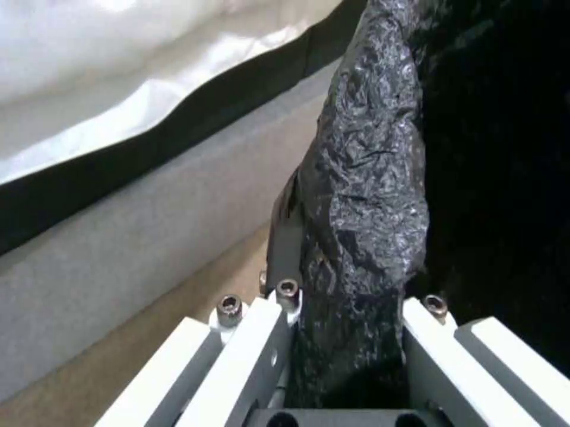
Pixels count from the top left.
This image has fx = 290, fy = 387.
distance camera to the point at <209, 233>	421 millimetres
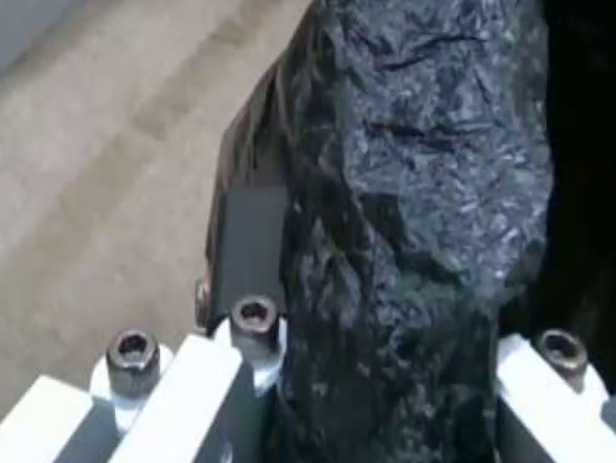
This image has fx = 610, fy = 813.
distance camera to the point at <102, 288>	456 millimetres
